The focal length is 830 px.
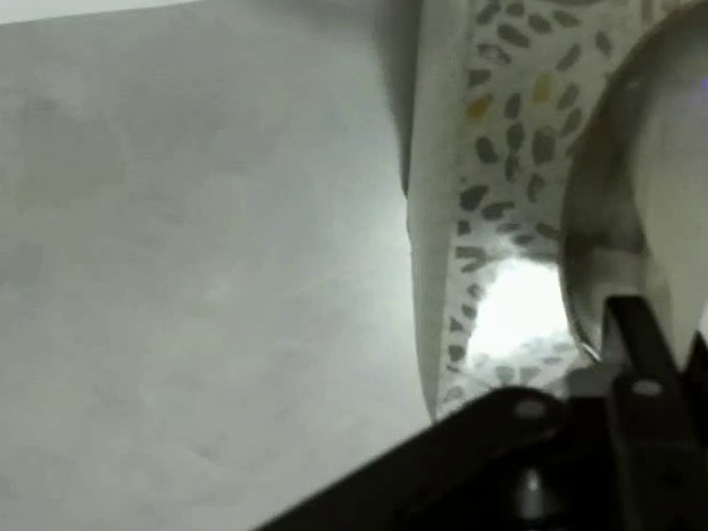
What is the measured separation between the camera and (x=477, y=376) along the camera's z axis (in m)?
0.172

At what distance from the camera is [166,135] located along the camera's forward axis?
311mm

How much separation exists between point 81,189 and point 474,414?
0.240 metres

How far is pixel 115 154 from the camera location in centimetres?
31.6

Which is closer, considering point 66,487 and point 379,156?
point 379,156

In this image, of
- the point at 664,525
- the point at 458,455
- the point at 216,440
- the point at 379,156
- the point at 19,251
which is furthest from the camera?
the point at 216,440

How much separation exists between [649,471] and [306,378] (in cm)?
26.2

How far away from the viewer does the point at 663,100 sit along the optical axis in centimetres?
14.6

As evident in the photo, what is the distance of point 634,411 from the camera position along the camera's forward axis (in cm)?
11.5

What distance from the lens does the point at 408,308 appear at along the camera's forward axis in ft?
1.089

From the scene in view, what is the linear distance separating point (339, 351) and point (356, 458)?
0.053 m

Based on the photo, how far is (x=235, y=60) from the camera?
29.7cm

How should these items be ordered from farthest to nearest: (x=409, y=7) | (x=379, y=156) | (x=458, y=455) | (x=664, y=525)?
(x=379, y=156) > (x=409, y=7) > (x=458, y=455) > (x=664, y=525)

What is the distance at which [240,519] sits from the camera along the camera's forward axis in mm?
383

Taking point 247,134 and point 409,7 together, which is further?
point 247,134

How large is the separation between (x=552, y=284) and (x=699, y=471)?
0.238 feet

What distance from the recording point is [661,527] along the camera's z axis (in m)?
0.085

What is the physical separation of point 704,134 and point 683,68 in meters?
0.013

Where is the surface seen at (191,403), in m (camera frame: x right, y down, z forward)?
(-0.065, 0.056, 0.360)

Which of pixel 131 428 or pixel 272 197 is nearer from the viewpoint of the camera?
pixel 272 197

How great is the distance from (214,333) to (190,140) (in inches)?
3.12

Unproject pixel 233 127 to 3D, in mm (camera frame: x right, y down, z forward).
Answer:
(-41, -49, 307)

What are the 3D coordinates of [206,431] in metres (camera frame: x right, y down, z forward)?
(-0.060, 0.069, 0.366)
